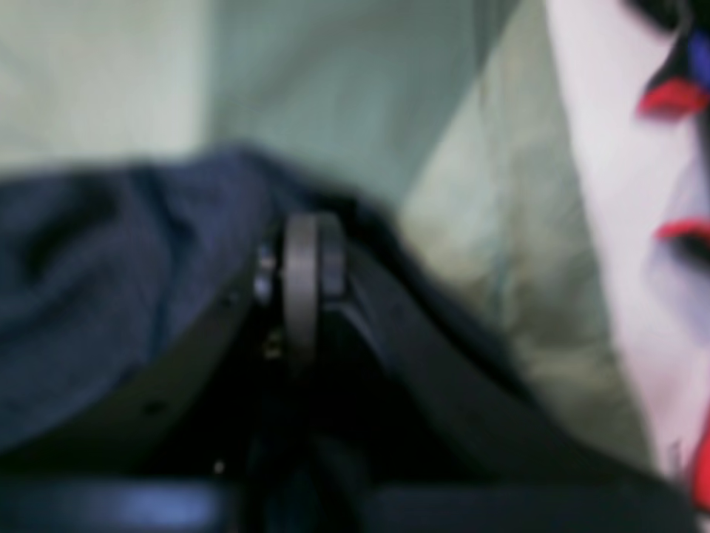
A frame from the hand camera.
> Give the depth of the spot at pixel (9, 129) relative to the camera. Report lengths in inches.
4.9 inches
> 10 inches — is the spot at pixel (401, 174) closer than that to the camera?
yes
> Which is nearer to us in this shot, the spot at pixel (606, 142) or the spot at pixel (287, 157)?
the spot at pixel (287, 157)
> depth from camera for the spot at pixel (62, 456)
Report lengths in inches.
1.7 inches
> Report the point-to-point distance between the spot at pixel (287, 157) and the spot at pixel (9, 129). Report lengths in inches.
3.8 inches
> what's the real distance the spot at pixel (609, 365) to the spot at pixel (559, 227)
Report lengths in inches.
2.5 inches
